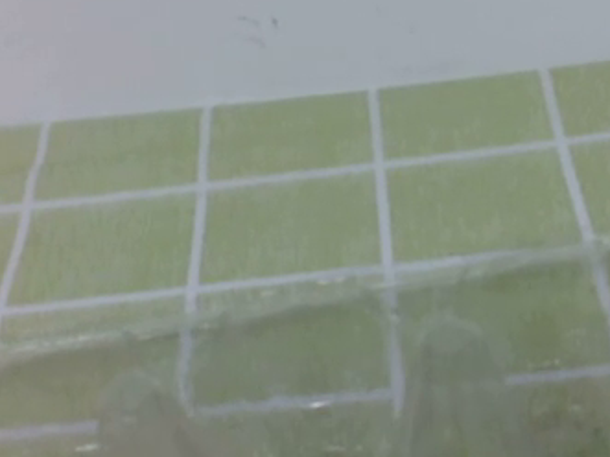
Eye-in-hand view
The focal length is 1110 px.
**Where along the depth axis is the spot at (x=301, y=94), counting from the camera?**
32.5 centimeters

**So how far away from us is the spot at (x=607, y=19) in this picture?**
30.8 centimeters

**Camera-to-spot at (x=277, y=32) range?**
31.4 centimeters

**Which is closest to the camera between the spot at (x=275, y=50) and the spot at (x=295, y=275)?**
the spot at (x=295, y=275)

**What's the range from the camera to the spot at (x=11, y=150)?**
32.5 centimeters

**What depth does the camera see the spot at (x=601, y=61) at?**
31.7 centimeters

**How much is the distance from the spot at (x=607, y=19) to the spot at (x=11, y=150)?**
17.2 centimeters

